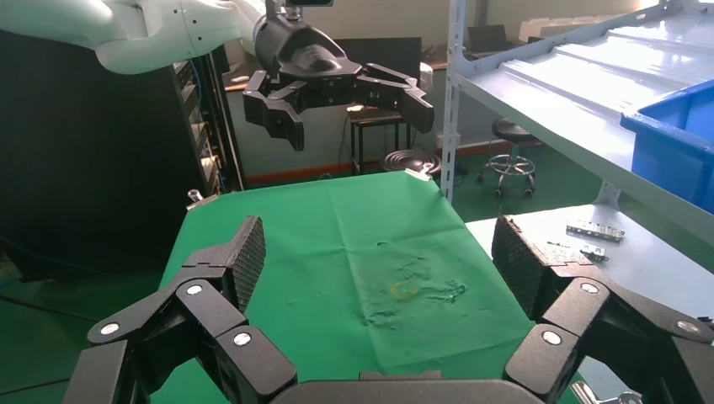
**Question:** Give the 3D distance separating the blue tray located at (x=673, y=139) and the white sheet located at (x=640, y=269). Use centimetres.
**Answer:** Somewhere around 51.9cm.

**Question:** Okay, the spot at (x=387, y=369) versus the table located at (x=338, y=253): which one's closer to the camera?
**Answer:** The spot at (x=387, y=369), it seems.

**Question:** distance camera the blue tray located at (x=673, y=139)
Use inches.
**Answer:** I'd say 11.5in.

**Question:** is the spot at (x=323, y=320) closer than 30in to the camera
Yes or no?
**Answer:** yes

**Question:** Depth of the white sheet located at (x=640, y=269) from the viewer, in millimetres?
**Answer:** 690mm or so.

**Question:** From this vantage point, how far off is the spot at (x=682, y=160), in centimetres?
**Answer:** Roughly 29.3cm.

